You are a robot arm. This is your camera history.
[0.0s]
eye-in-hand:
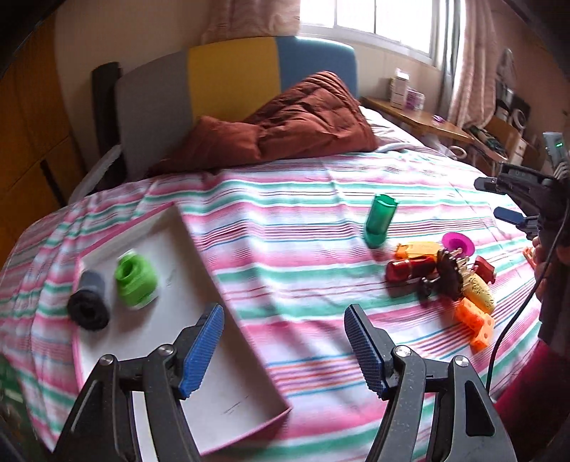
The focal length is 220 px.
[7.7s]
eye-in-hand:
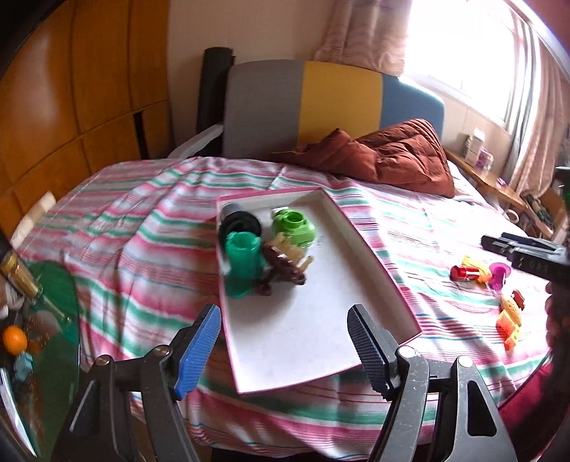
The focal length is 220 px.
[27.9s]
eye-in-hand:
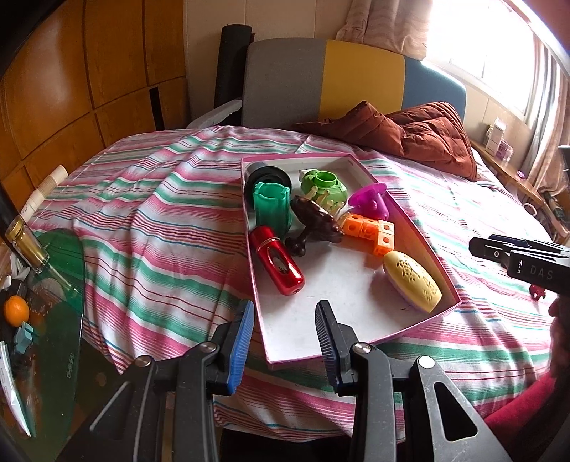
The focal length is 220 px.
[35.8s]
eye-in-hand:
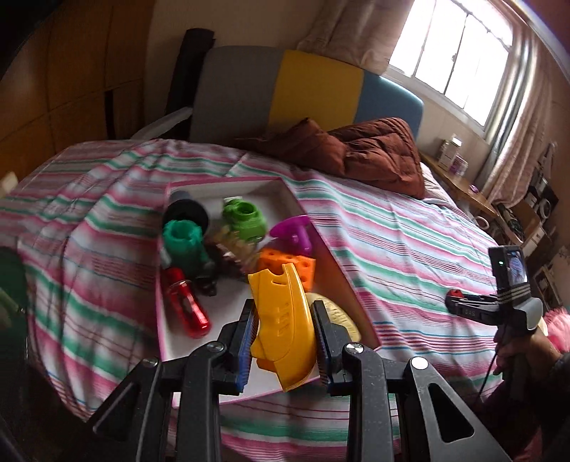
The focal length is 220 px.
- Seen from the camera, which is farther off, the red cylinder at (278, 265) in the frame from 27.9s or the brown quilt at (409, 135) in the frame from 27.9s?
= brown quilt
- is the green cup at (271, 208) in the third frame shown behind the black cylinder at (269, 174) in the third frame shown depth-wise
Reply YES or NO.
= NO
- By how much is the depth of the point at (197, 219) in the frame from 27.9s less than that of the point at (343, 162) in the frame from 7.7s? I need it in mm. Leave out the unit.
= 188
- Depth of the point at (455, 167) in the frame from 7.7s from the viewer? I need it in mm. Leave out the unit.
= 645
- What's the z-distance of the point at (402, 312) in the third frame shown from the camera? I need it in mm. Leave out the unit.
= 182
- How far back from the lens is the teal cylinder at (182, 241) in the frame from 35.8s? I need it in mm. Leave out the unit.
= 184
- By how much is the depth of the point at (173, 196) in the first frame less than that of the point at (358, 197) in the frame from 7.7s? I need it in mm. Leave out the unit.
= 63
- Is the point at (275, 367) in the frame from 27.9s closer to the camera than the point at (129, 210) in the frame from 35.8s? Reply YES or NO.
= YES
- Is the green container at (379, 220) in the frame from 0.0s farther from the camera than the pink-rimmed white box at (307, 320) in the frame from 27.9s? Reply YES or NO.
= YES
